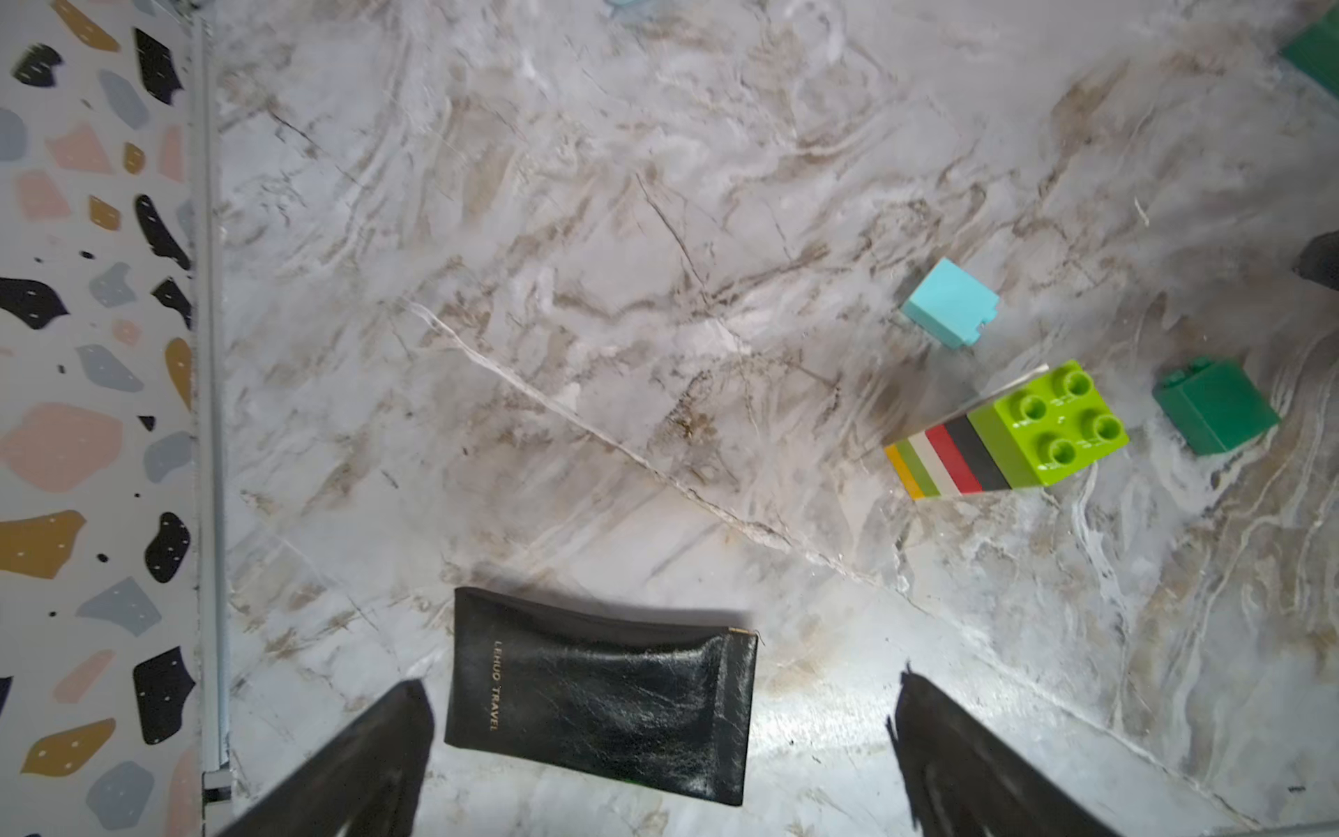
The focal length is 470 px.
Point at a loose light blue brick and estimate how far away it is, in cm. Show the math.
Pixel: (949, 302)
Edge pixels: (920, 282), (981, 328)
Size in pixels = sqrt((981 - 920)^2 + (328 - 282)^2) = 76 px
True size: about 4.3 cm
Depth = focal length * true size / size in pixels = 470 * 4.3 / 76 = 26.6 cm
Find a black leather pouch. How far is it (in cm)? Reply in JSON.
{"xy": [602, 696], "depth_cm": 26.2}
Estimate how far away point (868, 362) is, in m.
0.293
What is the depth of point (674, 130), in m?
0.333
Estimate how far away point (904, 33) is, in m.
0.324
